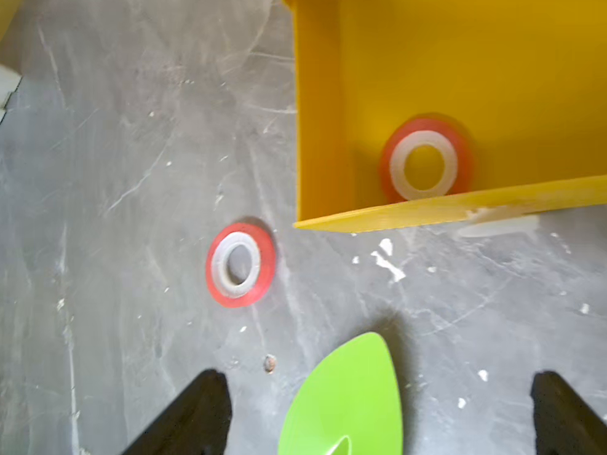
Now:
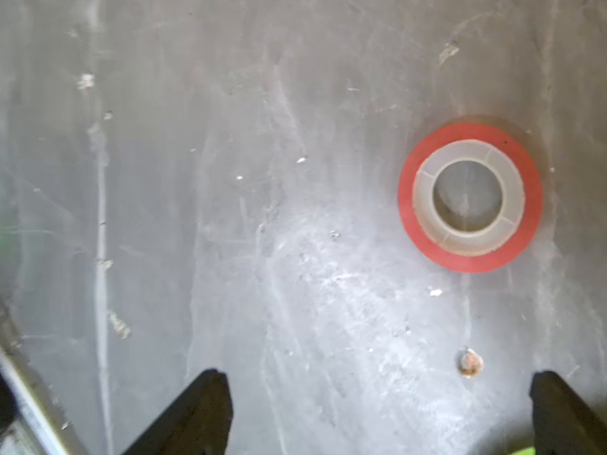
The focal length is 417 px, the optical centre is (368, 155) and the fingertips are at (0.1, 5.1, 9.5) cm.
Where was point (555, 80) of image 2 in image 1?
[263, 188]
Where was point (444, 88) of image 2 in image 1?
[220, 216]
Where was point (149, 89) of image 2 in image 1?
[91, 291]
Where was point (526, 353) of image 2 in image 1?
[293, 339]
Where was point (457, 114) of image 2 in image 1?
[227, 225]
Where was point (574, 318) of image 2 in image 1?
[308, 304]
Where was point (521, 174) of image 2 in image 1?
[255, 239]
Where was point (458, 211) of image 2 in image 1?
[241, 275]
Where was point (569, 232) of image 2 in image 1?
[291, 258]
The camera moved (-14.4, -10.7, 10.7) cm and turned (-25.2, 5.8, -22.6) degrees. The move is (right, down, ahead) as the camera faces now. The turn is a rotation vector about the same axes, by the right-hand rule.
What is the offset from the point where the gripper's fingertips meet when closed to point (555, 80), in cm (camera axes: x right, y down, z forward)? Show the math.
Same point in image 1: (263, 188)
Lens distortion: small
With the camera's turn undone = (263, 188) rotated by (25.2, -5.8, 22.6) degrees = (239, -59)
Parallax in x = 239 - 555 = -316 px
Pixels from centre = 239 - 368 = -129 px
Depth = (focal length * move right - pixels from centre * move ahead) / parallax = (417 * (-14.4) - (-129) * 10.7) / (-316) = (-6004.8 - (-1380.3)) / (-316) = -4624.5 / (-316) = 14.6 cm
Right of the camera ≈ 6.5 cm
Down from the camera ≈ -2.4 cm
From the fingertips = (right, down, depth) - fingertips = (6.5, -2.4, 14.6) - (0.1, 5.1, 9.5) = (6.4, -7.5, 5.1) cm
Between the fingers? no
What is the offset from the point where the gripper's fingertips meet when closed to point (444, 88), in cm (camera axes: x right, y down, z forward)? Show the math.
Same point in image 1: (220, 216)
Lens distortion: small
With the camera's turn undone = (220, 216) rotated by (25.2, -5.8, 22.6) degrees = (184, -48)
Parallax in x = 184 - 444 = -260 px
Pixels from centre = 184 - 368 = -184 px
Depth = (focal length * move right - pixels from centre * move ahead) / parallax = (417 * (-14.4) - (-184) * 10.7) / (-260) = (-6004.8 - (-1968.8)) / (-260) = -4036 / (-260) = 15.5 cm
Right of the camera ≈ 2.8 cm
Down from the camera ≈ -2.3 cm
From the fingertips = (right, down, depth) - fingertips = (2.8, -2.3, 15.5) - (0.1, 5.1, 9.5) = (2.7, -7.4, 6.0) cm
Between the fingers? no
